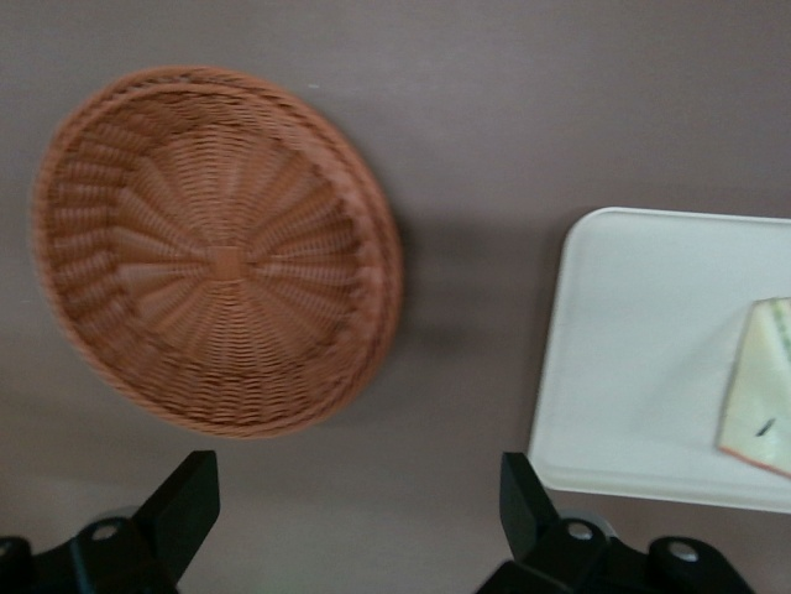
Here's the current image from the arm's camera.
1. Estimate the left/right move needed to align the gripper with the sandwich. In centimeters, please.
32.6 right
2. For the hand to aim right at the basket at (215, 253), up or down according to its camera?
up
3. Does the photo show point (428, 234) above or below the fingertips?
above
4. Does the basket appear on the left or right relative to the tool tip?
left
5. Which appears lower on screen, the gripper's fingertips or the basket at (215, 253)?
the gripper's fingertips
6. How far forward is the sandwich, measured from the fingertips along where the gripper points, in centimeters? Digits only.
24.0
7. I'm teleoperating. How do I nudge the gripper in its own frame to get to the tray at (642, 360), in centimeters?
22.4 right, 3.8 down, 24.5 forward
